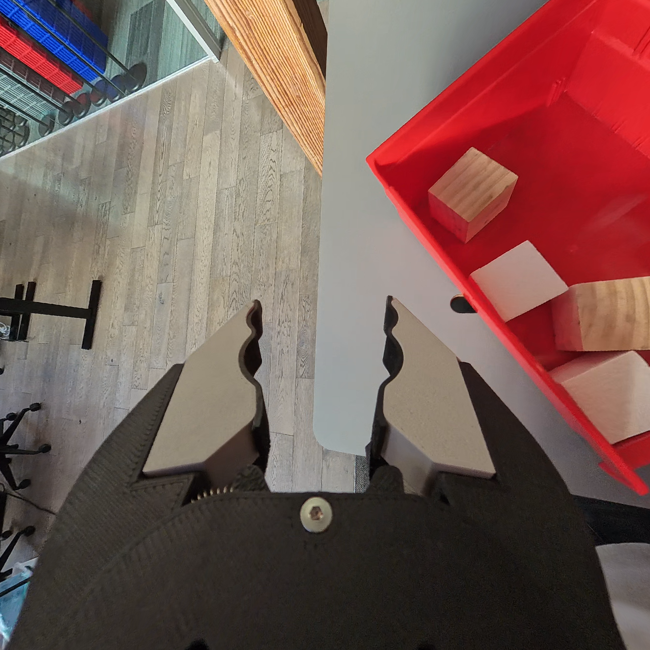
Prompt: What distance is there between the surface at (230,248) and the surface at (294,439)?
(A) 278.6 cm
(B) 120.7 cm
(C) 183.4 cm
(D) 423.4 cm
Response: (B) 120.7 cm

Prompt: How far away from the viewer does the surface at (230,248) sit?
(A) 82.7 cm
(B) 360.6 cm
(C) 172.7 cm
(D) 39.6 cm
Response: (C) 172.7 cm

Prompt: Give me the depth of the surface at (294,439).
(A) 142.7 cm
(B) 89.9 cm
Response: (A) 142.7 cm

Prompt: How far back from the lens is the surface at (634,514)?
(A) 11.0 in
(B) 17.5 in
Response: (A) 11.0 in

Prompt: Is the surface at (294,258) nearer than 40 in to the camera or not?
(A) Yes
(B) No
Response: (B) No

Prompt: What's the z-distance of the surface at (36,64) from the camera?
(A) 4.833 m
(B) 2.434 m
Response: (B) 2.434 m

